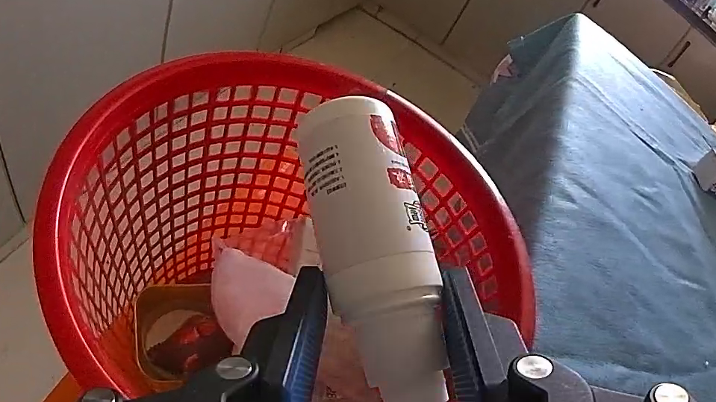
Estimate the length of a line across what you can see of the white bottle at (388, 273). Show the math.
Real size: about 2.8 cm
Endpoints: (328, 291), (437, 260)
Size in the image = sqrt((437 - 328)^2 + (291 - 260)^2) = 113 px
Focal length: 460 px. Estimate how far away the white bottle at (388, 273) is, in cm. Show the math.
Distance from the camera = focal length * real size / size in the image = 460 * 2.8 / 113 = 11.4 cm
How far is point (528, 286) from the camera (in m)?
0.195
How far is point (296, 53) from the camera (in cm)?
144.8
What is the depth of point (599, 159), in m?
0.323
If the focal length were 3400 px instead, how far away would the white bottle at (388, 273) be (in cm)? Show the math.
Distance from the camera = focal length * real size / size in the image = 3400 * 2.8 / 113 = 84.2 cm
